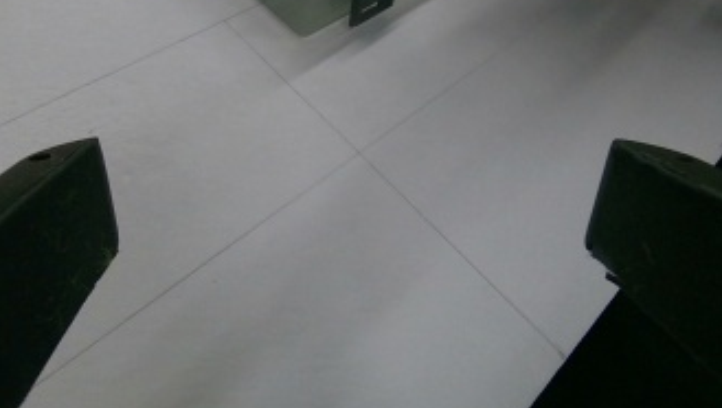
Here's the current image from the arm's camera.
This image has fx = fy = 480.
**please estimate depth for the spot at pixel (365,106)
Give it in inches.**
8.3in

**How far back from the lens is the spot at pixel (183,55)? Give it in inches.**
8.0in

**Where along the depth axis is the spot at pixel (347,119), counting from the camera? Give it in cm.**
20.6cm

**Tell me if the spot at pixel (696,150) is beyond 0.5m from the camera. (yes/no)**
No

